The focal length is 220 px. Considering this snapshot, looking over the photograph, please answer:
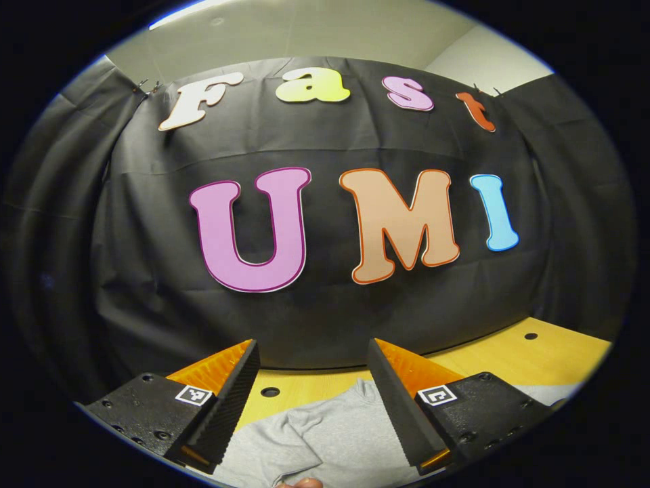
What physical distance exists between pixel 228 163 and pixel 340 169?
291mm

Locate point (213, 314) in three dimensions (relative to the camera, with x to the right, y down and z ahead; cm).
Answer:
(-28.9, 20.7, 48.4)

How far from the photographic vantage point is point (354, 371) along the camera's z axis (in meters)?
0.528

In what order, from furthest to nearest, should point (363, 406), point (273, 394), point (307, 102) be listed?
point (307, 102), point (273, 394), point (363, 406)

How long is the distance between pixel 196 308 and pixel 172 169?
0.446m

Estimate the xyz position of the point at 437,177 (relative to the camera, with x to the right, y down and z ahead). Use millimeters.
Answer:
(317, -214, 527)

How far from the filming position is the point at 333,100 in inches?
20.31

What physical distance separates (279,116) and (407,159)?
0.383m

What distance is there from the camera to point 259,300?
491 millimetres

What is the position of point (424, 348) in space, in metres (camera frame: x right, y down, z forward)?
(0.301, 0.350, 0.527)

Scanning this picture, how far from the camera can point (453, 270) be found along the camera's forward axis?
522mm

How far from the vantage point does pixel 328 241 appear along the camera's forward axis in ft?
1.625

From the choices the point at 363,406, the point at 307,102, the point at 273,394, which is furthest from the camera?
the point at 307,102

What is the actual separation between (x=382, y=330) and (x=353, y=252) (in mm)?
261

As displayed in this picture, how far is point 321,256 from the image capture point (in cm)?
49.4

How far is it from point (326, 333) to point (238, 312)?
0.771 feet

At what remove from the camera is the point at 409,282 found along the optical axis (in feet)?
1.722

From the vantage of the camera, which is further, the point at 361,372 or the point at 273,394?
the point at 361,372

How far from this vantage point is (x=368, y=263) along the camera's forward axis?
50.4cm

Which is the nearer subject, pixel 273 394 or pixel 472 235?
pixel 273 394

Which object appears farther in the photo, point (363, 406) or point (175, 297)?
point (175, 297)

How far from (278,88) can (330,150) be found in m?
0.340

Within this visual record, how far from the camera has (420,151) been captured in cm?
52.8
